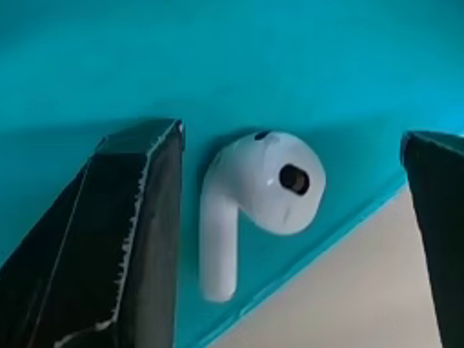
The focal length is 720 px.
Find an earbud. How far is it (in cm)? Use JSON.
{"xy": [268, 177], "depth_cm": 10.6}
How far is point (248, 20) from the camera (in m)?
0.11
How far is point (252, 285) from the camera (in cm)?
12.1
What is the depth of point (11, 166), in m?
0.11
